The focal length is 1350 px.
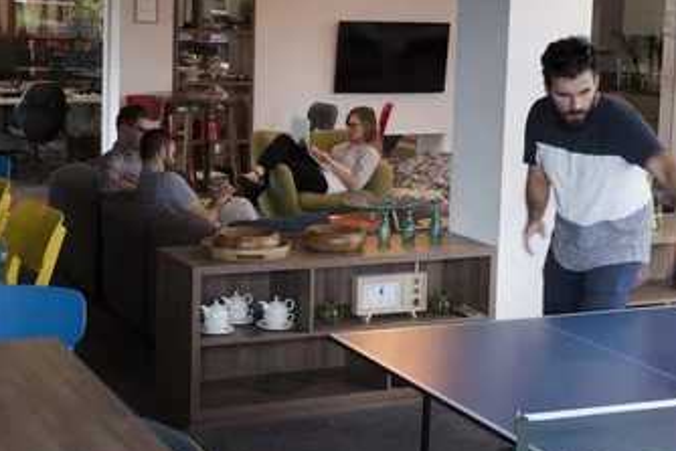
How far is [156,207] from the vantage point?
7324mm

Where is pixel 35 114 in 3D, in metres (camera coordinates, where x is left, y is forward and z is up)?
(2.82, 12.59, 1.04)

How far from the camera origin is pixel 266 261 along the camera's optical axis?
6050mm

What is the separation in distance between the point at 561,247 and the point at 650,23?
12083mm

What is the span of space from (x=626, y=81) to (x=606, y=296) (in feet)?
40.8

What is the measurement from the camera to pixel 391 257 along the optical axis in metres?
6.34

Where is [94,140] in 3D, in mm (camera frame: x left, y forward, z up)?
(2337, 12952, 816)

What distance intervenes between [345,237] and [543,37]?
132 centimetres

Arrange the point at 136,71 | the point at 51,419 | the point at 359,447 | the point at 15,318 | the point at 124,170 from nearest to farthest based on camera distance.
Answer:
the point at 51,419, the point at 15,318, the point at 359,447, the point at 124,170, the point at 136,71

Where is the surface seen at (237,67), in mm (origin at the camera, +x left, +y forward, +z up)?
(1006, 13503, 1586)

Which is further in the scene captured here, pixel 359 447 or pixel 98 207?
pixel 98 207

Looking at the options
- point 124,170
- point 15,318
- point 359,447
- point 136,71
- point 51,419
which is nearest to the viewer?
point 51,419

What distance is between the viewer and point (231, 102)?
13066mm

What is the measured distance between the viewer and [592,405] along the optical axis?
3.55 metres

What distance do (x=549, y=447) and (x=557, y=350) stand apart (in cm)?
102

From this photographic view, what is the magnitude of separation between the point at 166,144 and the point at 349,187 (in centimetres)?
232

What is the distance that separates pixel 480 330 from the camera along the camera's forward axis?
4.30 meters

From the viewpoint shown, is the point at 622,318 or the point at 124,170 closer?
the point at 622,318

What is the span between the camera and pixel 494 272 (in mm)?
6496

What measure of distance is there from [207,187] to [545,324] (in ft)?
28.4

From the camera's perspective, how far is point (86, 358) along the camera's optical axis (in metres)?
7.09

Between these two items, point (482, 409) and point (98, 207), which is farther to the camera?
point (98, 207)

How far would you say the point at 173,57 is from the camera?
12291 mm
